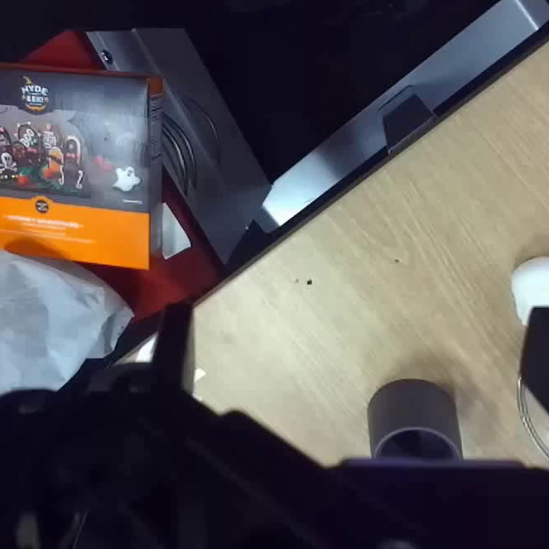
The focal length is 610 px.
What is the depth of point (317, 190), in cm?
134.1
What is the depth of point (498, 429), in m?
0.674
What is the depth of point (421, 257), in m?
0.619
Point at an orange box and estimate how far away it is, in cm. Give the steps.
Location: (31, 137)
Edges: (18, 252), (32, 66)
Size in the image = √((32 - 18)² + (252 - 66)²) = 187 px
True size ≈ 26.2 cm
Depth = focal length · true size / size in the image = 610 · 26.2 / 187 = 85.5 cm
